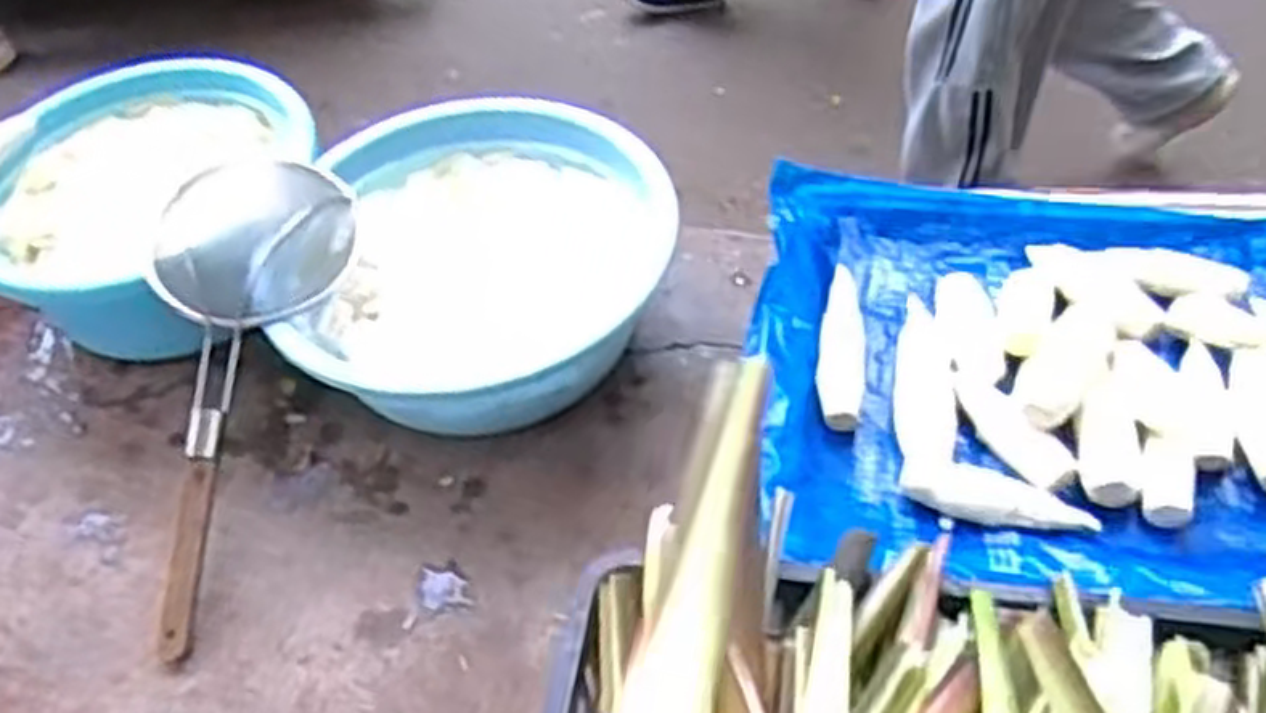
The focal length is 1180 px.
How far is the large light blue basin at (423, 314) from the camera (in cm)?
109.3
